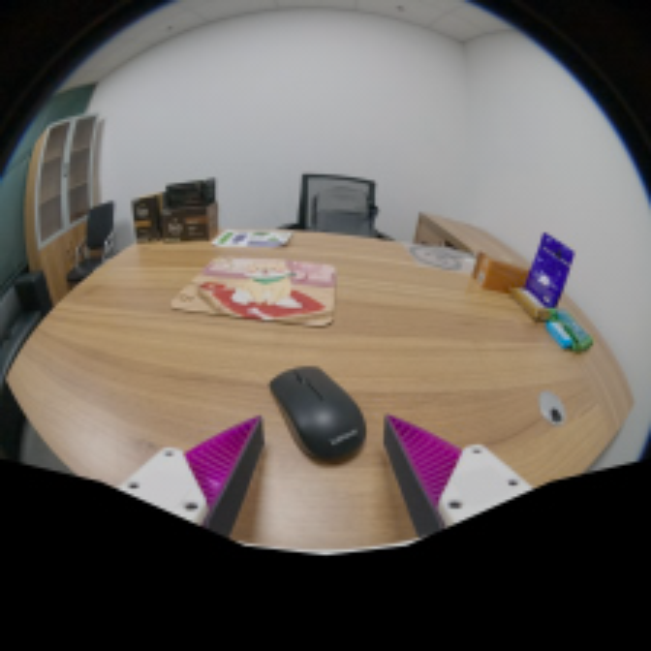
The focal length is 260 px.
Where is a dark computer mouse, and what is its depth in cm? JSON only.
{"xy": [326, 422], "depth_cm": 19.7}
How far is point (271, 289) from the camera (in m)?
0.412
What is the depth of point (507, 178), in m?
1.014
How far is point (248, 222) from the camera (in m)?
1.714
